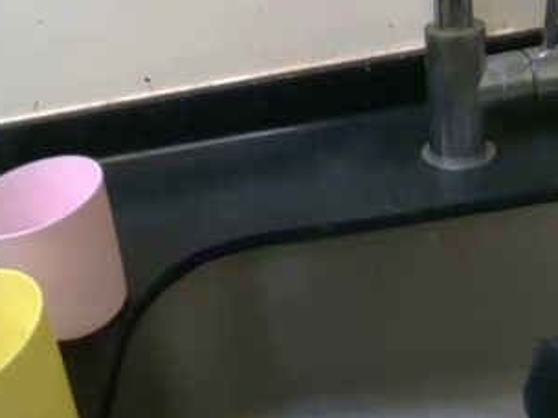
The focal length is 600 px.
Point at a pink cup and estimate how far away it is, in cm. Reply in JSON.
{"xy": [24, 241], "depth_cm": 29.2}
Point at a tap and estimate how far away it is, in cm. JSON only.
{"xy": [472, 79], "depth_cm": 38.1}
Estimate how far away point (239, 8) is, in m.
0.482
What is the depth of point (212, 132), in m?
0.514
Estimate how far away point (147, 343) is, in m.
0.344
